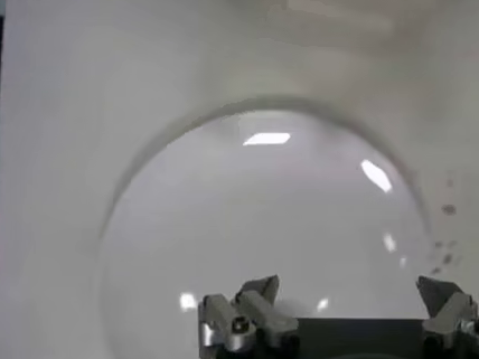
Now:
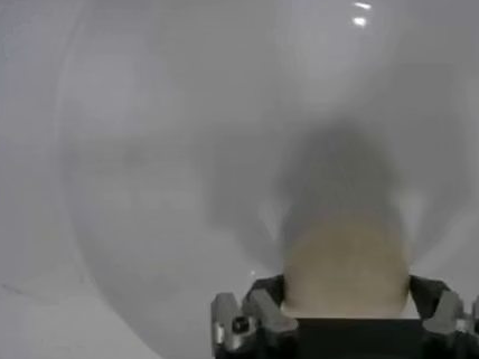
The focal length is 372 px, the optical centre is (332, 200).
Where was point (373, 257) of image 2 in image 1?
hidden
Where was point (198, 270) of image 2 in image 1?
[173, 345]
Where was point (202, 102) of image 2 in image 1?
[195, 234]
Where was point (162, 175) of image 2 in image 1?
[160, 279]
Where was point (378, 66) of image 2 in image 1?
[313, 224]
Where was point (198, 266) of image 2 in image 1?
[174, 343]
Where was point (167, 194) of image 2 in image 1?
[161, 292]
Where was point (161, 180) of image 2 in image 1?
[159, 283]
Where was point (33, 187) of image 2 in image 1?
[65, 278]
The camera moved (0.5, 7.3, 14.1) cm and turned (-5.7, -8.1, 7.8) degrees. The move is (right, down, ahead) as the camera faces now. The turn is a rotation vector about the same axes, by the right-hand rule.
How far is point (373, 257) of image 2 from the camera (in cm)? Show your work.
Same point in image 1: hidden, so can't triangulate
Estimated depth ≈ 22.8 cm
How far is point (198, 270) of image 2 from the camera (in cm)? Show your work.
Same point in image 1: (173, 345)
Lens distortion: small
Corrected for the turn = (173, 345) rotated by (5.7, 8.1, -7.8) degrees = (253, 314)
Shift in x = 253 - 198 = 55 px
Pixels from centre = 253 - 332 = -79 px
Depth = (focal length × move right - pixels from centre × move ahead) / shift = (372 × 0.5 - (-79) × 14.1) / 55 = (186 - (-1113.9)) / 55 = 1299.9 / 55 = 23.6 cm
